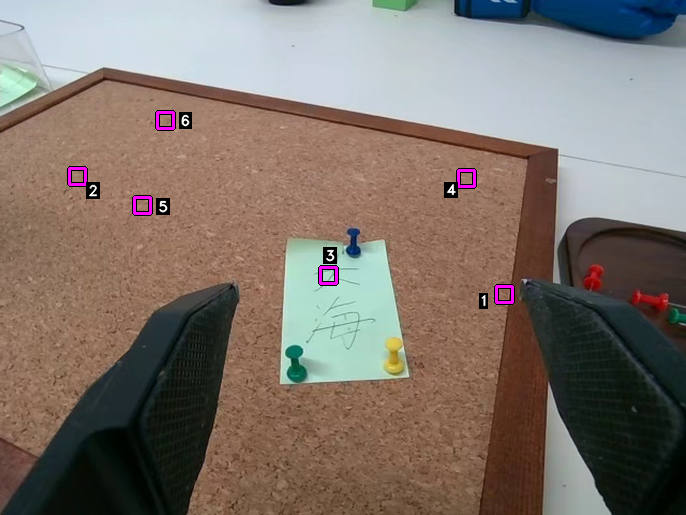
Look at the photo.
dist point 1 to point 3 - 8.1 cm
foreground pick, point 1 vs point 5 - point 1
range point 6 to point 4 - 21.8 cm
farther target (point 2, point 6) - point 6
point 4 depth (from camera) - 25.4 cm
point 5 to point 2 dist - 5.8 cm
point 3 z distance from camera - 19.7 cm
